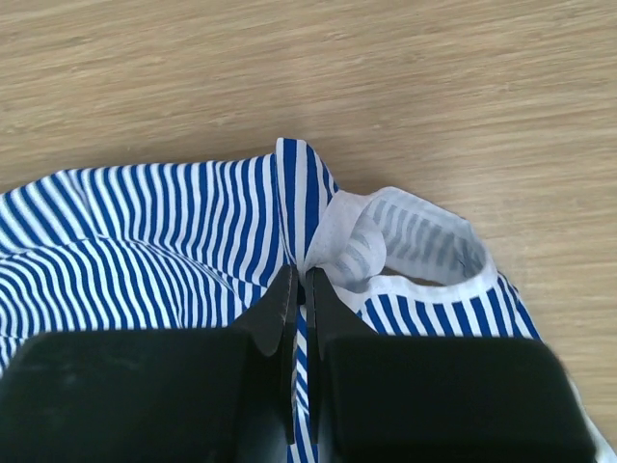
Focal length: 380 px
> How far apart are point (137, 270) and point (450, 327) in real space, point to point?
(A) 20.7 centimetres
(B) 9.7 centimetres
(A) 20.7 centimetres
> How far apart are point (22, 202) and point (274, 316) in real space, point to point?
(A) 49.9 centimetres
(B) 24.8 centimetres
(B) 24.8 centimetres
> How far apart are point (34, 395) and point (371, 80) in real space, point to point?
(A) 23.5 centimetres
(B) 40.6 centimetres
(A) 23.5 centimetres
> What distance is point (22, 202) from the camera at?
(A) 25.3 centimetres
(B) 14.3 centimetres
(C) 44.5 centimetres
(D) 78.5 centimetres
(A) 25.3 centimetres
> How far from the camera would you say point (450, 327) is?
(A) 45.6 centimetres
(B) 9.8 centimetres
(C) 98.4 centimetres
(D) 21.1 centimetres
(D) 21.1 centimetres
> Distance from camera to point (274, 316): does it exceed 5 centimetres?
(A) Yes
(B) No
(A) Yes
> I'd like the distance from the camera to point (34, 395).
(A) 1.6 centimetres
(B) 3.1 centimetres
(B) 3.1 centimetres
